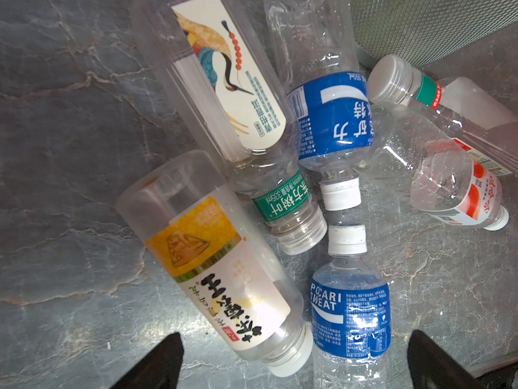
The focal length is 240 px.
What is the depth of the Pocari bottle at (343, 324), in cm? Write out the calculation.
Physical span ≈ 5.8 cm
Edges: (312, 325), (390, 323)
Apparent span = √((390 - 312)² + (325 - 323)²) = 78 px
Depth = focal length · physical span / apparent span = 240 · 5.8 / 78 = 17.8 cm
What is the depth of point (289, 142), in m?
0.15
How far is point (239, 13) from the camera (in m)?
0.14
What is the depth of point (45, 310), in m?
0.14
